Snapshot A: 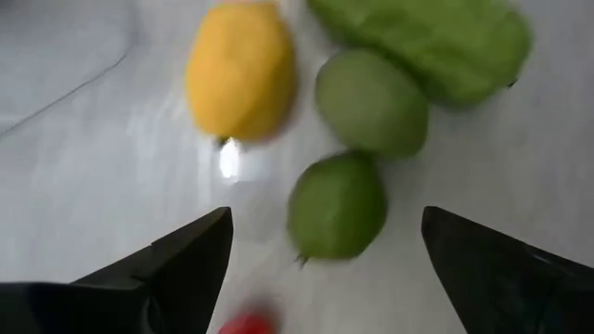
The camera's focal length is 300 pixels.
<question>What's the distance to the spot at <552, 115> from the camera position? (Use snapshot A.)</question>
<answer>Its depth is about 17.7 cm.</answer>
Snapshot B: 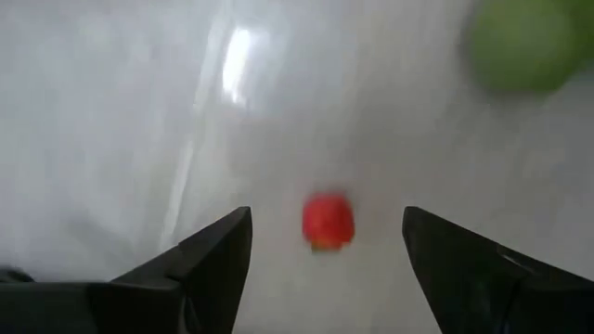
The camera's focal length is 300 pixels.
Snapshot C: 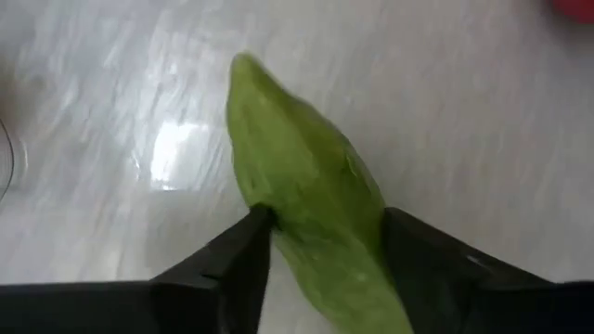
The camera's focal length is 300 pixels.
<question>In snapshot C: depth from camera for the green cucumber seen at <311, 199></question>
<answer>Around 10.1 cm.</answer>
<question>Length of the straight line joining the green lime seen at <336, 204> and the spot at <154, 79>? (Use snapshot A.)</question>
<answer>Roughly 13.2 cm in a straight line.</answer>
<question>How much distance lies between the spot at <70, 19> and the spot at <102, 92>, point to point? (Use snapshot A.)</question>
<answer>I get 4.8 cm.</answer>
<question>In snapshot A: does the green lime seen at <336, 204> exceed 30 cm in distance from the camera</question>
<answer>No</answer>
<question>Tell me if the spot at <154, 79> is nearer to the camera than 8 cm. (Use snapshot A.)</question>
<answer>No</answer>
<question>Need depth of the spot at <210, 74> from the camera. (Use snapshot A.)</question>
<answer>The spot at <210, 74> sits about 13.2 cm away.</answer>
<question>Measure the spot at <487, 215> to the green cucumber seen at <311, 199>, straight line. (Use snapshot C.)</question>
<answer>Somewhere around 12.5 cm.</answer>
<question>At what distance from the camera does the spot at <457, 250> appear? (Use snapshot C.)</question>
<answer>7.1 cm or so.</answer>
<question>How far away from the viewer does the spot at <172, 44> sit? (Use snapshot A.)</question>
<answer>I'd say 17.9 cm.</answer>
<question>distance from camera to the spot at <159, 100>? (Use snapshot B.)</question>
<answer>Roughly 18.5 cm from the viewpoint.</answer>
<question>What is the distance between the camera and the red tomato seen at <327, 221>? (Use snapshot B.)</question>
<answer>Around 18.6 cm.</answer>
